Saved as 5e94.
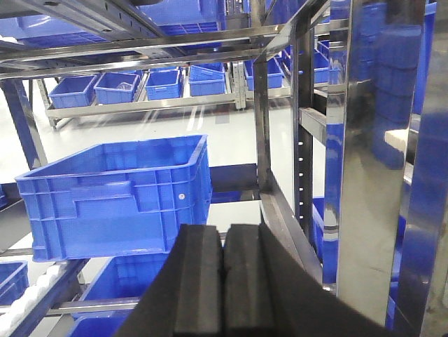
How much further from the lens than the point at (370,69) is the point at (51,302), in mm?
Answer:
384mm
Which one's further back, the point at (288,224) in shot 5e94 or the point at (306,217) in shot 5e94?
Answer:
the point at (306,217) in shot 5e94
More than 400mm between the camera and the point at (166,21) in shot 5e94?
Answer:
yep
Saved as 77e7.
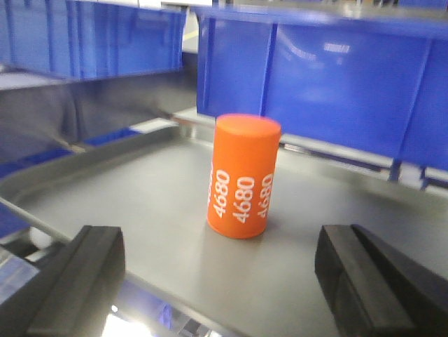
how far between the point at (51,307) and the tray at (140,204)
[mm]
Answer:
222mm
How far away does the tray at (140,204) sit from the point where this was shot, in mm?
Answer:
294mm
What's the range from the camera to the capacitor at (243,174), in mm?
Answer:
241mm
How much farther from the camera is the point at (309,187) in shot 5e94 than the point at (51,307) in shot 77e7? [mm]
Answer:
846mm
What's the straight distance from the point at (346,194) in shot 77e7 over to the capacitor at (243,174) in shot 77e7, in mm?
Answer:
164mm
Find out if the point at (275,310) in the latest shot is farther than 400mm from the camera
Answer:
nope
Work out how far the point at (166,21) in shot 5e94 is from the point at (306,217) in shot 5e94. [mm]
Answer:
598mm
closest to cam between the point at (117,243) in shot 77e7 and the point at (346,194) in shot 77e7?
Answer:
the point at (117,243) in shot 77e7
